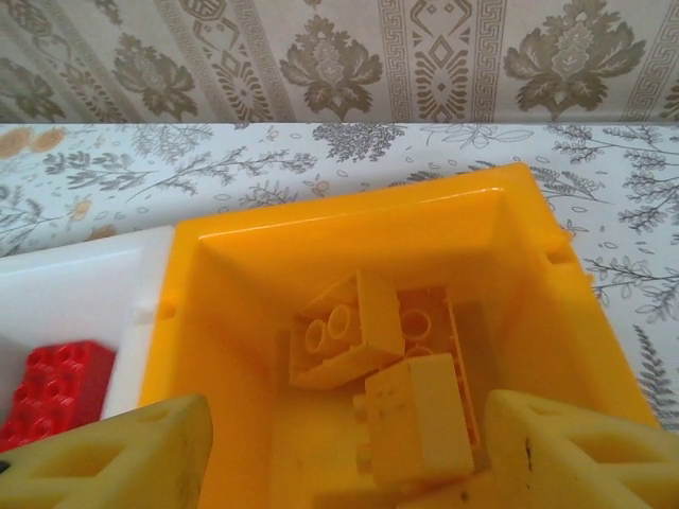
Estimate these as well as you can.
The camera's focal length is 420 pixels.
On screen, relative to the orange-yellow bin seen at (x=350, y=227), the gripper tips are lower.
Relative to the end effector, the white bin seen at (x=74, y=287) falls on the left.
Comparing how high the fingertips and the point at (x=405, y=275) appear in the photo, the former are lower.
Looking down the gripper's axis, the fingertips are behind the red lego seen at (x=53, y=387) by 7.6 cm.
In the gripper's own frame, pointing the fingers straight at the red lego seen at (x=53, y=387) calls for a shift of 13.3 cm to the left and 6.3 cm down.
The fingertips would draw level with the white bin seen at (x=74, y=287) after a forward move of 6.9 cm.
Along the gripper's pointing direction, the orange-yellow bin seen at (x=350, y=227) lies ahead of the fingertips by 5.8 cm.
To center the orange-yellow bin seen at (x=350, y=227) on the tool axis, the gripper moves 0.2 cm to the right and 2.2 cm up.
